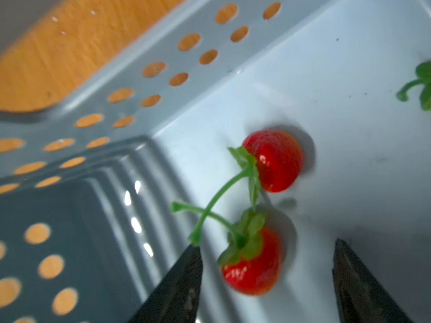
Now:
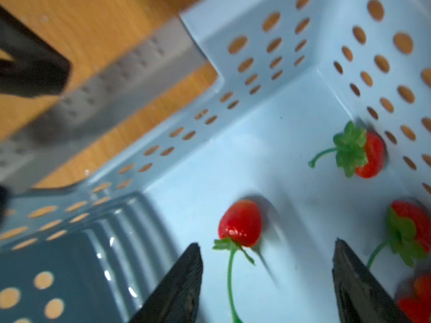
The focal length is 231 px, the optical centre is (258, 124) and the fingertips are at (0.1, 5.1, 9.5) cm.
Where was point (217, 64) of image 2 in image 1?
out of view
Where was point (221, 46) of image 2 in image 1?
out of view
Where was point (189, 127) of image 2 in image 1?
[207, 39]
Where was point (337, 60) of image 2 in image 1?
out of view
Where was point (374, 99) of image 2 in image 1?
out of view
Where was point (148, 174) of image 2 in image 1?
[157, 112]
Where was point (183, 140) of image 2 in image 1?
[199, 63]
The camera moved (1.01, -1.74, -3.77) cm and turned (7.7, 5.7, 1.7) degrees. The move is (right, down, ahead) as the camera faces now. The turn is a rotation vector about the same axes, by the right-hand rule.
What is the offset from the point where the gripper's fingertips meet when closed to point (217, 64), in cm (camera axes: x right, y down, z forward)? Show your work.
Match in image 1: out of view, so can't triangulate
Estimated depth ~ 8.6 cm
Right of the camera = (x - centre x) * depth / focal length = (217 - 258) * 8.6 / 231 = -1.5 cm
Down from the camera = (y - centre y) * depth / focal length = (64 - 124) * 8.6 / 231 = -2.2 cm
Offset = (right, down, depth) - fingertips = (-1.5, -2.2, 8.6) - (0.1, 5.1, 9.5) = (-1.6, -7.3, -0.9) cm
Would the fingertips close on that exact spot? no
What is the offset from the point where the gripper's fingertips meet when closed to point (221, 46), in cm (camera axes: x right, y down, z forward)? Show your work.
Match in image 1: out of view, so can't triangulate
Estimated depth ~ 7.9 cm
Right of the camera ~ -1.3 cm
Down from the camera ~ -2.5 cm
Offset = (right, down, depth) - fingertips = (-1.3, -2.5, 7.9) - (0.1, 5.1, 9.5) = (-1.4, -7.6, -1.6) cm
Would the fingertips close on that exact spot? no
